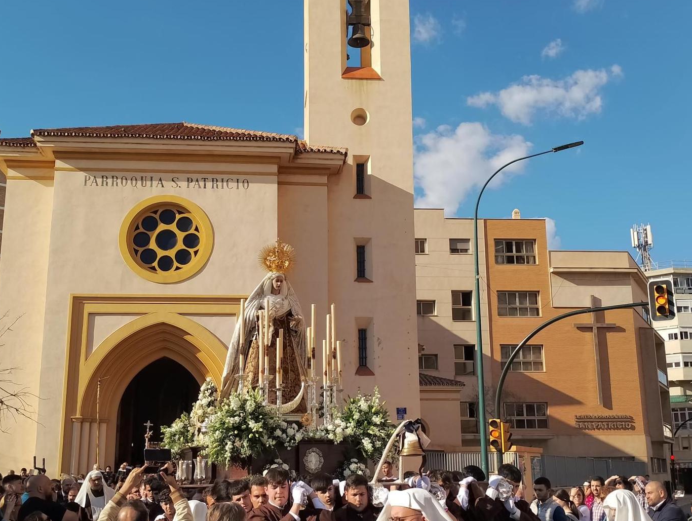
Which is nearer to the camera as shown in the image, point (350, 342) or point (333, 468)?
point (333, 468)

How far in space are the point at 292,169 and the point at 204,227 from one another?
3273 millimetres

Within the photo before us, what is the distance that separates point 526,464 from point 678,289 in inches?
2025

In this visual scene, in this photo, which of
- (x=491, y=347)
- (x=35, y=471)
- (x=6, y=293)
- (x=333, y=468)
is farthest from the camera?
(x=491, y=347)

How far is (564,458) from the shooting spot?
2850 centimetres

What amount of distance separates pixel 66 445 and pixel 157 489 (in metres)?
14.8

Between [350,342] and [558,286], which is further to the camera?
[558,286]

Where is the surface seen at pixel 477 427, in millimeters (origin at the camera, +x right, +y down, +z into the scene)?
(6587, 8357, 40993)

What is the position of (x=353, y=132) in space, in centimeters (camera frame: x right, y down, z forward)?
(24, -401, 2592)

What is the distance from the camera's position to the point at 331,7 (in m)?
27.0

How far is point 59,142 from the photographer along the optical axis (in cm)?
2284

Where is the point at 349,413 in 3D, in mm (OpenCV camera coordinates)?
(59, 2756, 14696)

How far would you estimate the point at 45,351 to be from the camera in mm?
21740

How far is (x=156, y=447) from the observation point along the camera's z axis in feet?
63.8

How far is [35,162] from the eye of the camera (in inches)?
937

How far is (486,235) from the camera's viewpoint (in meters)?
41.6

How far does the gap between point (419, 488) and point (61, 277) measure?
64.2 ft

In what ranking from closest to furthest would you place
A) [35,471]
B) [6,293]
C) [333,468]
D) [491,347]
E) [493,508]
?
[493,508] → [333,468] → [35,471] → [6,293] → [491,347]

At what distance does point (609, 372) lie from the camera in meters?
39.9

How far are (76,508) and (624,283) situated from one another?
3896 cm

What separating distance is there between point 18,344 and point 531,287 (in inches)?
1036

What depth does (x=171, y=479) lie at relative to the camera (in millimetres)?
6296

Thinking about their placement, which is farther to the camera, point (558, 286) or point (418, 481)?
point (558, 286)
